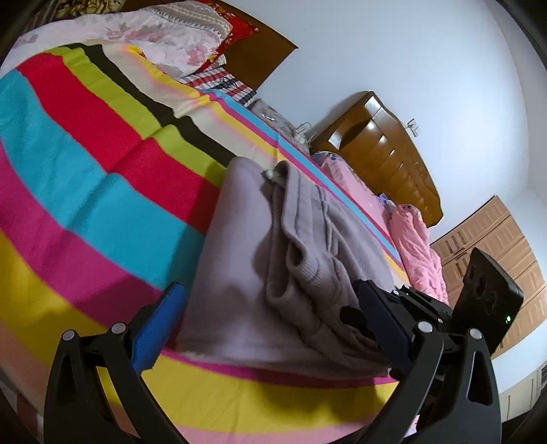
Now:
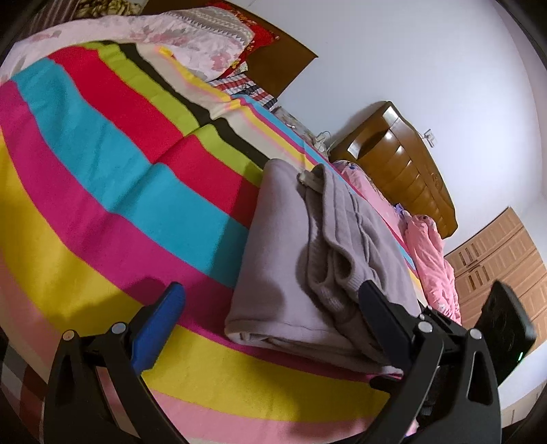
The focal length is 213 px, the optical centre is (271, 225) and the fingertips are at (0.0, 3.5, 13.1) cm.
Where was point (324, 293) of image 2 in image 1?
[285, 306]
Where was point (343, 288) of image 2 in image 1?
[308, 294]
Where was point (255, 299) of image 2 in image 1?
[205, 317]
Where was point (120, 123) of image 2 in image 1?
[77, 133]
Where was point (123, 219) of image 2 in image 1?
[76, 236]
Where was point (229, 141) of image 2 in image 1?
[192, 141]
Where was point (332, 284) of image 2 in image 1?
[294, 294]
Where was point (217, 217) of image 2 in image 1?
[172, 226]
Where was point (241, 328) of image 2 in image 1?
[191, 348]
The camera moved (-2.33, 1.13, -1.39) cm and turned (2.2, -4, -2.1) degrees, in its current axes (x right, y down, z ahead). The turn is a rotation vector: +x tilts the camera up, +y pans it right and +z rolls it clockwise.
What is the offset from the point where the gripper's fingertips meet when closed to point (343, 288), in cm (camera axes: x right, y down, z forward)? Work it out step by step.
Match in image 1: (308, 294)
Lens distortion: too large to triangulate
Estimated depth: about 15.3 cm
Right of the camera: about 5.5 cm
Down from the camera: about 4.8 cm
Offset = (right, down, depth) - fingertips = (5.5, 4.8, 15.3) - (0.0, 3.5, 13.1) = (5.5, 1.3, 2.2) cm
Between the fingers? no
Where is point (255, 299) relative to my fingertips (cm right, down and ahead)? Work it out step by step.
Match in image 1: (205, 317)
Lens distortion: too large to triangulate
Estimated depth: about 12.7 cm
Right of the camera: about -1.0 cm
Down from the camera: about 4.6 cm
Offset = (right, down, depth) - fingertips = (-1.0, 4.6, 12.7) - (0.0, 3.5, 13.1) = (-1.0, 1.1, -0.4) cm
Between the fingers? yes
